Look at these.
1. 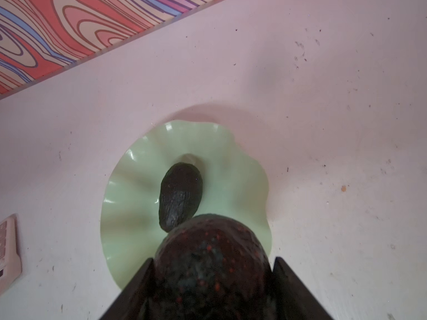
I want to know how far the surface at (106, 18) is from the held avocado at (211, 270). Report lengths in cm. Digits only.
52.1
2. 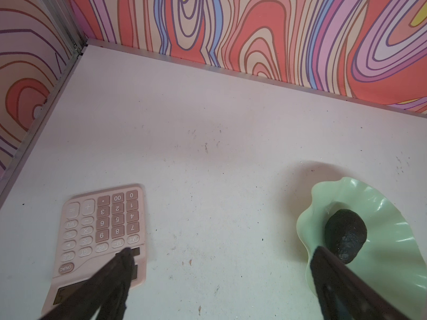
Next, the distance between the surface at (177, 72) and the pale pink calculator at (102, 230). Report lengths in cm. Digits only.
35.4
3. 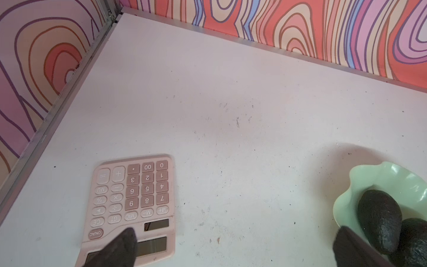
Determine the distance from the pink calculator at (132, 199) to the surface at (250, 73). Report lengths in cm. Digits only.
33.5
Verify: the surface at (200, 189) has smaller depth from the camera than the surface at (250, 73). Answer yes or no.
Yes.
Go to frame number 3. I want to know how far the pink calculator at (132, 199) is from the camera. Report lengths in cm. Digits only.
31.6
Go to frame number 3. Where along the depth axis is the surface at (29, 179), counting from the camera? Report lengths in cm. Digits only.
33.7
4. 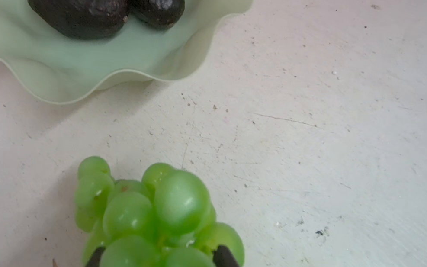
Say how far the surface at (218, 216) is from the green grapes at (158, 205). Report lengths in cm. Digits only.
10.7
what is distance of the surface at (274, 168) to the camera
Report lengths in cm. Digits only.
21.7
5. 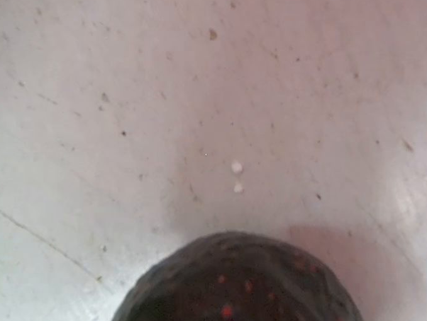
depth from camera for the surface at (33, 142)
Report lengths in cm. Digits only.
12.2
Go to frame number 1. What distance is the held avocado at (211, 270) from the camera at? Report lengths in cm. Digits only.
6.8
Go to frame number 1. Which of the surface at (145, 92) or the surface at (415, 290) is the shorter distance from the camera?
surface at (415, 290)
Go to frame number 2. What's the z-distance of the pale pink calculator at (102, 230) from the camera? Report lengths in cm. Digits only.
28.5
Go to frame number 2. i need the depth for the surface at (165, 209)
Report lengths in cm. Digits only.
32.7
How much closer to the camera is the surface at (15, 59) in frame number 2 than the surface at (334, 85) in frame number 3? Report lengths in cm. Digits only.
11.6
